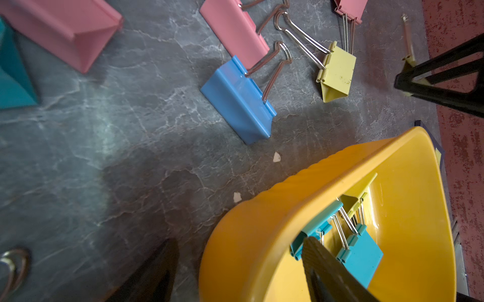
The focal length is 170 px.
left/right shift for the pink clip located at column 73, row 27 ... Left: 0.06 m.
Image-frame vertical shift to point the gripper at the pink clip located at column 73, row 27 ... Up.
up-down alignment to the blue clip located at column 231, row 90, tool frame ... Up: 0.07 m.
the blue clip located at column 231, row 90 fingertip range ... 0.08 m.
